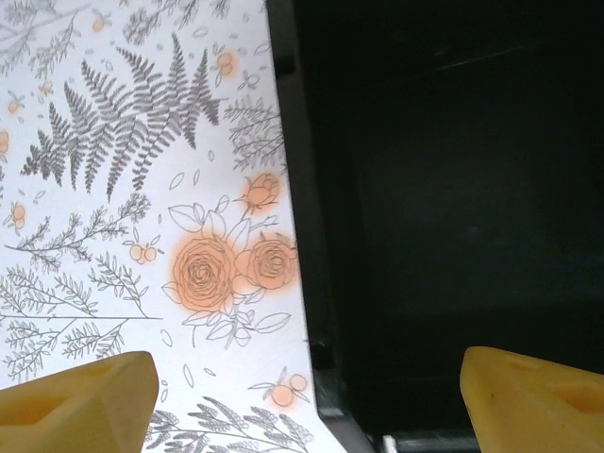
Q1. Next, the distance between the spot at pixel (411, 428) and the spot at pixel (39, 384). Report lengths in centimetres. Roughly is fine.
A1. 11cm or so.

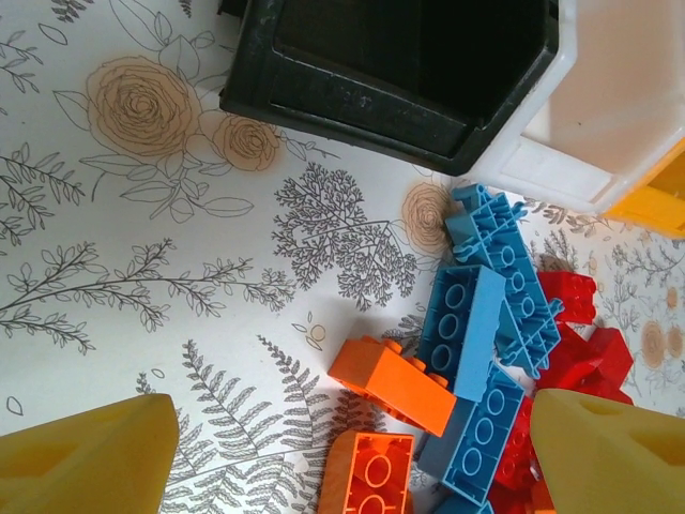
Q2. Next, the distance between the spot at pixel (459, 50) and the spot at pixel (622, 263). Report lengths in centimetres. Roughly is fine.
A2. 24cm or so.

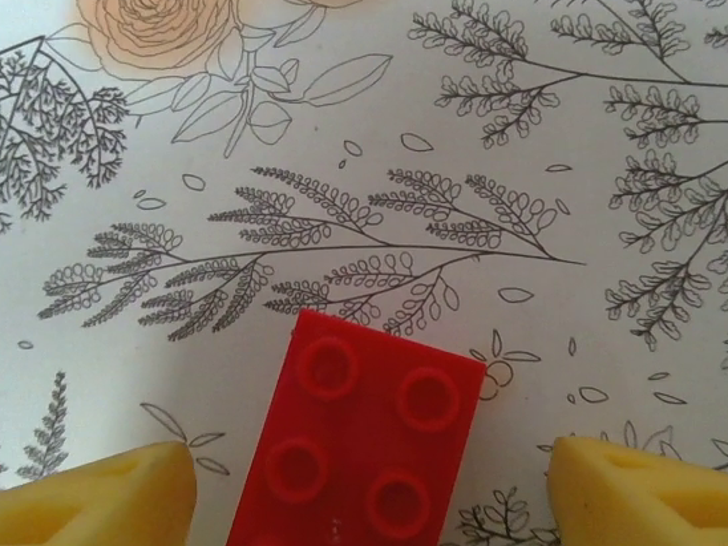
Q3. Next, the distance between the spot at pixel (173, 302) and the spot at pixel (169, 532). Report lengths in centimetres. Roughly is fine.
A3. 4cm or so.

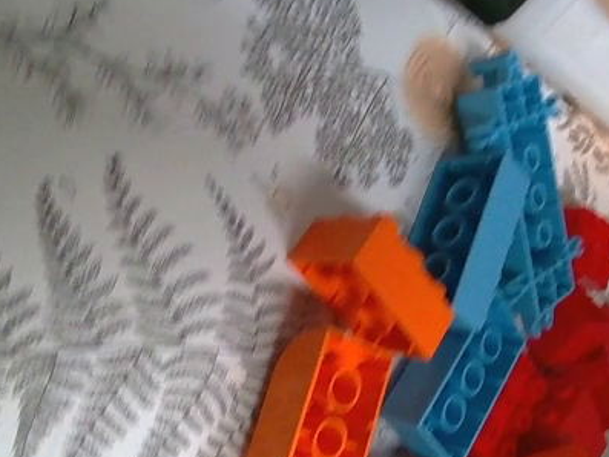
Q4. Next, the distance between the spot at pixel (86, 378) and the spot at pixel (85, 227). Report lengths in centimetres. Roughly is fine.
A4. 4cm or so.

